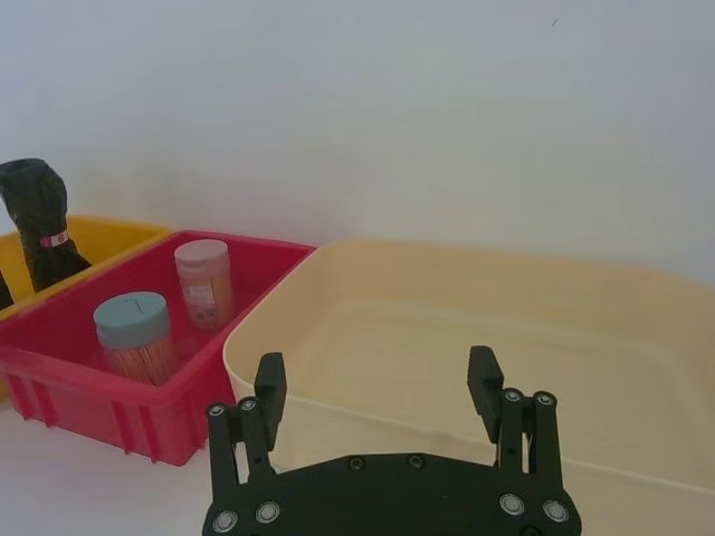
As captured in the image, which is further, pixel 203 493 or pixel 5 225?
pixel 5 225

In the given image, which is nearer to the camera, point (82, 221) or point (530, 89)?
point (530, 89)

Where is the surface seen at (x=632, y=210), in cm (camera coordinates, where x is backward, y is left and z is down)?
(-38.5, -24.2, -5.1)

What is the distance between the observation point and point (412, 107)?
0.401 metres

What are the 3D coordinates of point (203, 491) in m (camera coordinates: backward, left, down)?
(-0.286, 0.102, 0.147)

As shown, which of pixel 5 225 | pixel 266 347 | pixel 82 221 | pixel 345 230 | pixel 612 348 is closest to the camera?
pixel 266 347

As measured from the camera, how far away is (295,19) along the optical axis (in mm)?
394

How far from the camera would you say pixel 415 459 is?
0.375 feet

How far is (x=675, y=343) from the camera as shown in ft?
1.281

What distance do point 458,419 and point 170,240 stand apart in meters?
0.349

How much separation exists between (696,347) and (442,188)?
26.3 cm

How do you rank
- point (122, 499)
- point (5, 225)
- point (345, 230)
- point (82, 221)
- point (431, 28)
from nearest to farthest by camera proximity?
1. point (122, 499)
2. point (431, 28)
3. point (345, 230)
4. point (82, 221)
5. point (5, 225)

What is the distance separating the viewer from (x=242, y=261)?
48.3 centimetres

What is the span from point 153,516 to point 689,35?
49.9cm

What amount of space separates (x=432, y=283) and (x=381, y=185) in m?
0.113

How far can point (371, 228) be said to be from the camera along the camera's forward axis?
46.8 centimetres

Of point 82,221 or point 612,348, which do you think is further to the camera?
point 82,221

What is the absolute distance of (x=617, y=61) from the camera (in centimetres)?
34.2

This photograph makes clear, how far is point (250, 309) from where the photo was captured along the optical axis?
336 millimetres

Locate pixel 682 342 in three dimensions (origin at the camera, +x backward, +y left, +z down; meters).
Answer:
(-0.388, -0.288, 0.066)

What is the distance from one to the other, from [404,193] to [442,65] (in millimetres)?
122

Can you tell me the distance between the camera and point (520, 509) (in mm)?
100

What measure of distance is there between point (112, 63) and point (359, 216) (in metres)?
0.309
